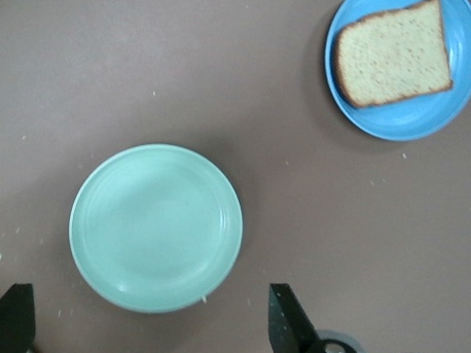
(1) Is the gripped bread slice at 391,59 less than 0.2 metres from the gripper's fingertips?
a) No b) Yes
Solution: a)
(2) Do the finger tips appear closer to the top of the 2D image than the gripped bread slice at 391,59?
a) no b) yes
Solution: a)
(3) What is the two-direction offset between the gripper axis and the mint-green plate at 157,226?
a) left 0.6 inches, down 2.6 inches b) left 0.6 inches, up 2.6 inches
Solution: a)
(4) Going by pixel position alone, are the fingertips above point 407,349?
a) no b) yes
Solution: b)
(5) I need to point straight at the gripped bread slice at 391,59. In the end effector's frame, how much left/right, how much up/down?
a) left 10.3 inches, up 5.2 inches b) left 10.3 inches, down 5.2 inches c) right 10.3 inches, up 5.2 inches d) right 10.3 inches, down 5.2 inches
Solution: c)
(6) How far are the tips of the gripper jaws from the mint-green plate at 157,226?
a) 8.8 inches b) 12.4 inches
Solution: b)
